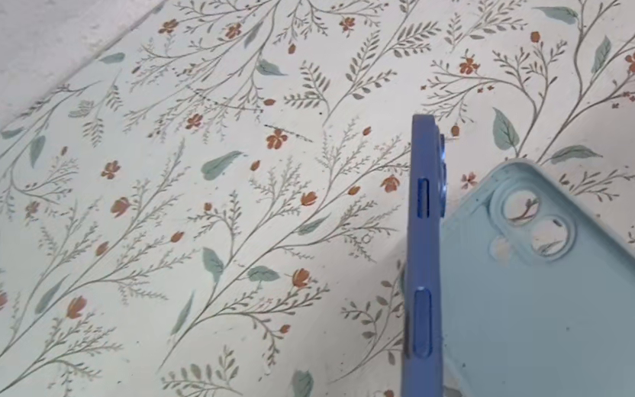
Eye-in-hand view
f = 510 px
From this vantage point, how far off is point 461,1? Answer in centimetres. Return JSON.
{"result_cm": 38.2}
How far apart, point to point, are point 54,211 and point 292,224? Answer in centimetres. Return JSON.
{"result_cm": 21.0}
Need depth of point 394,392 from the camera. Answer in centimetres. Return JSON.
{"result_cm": 25.3}
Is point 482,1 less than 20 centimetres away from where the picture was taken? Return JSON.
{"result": false}
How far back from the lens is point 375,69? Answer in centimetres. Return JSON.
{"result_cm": 38.2}
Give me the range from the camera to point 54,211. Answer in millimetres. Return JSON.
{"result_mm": 444}
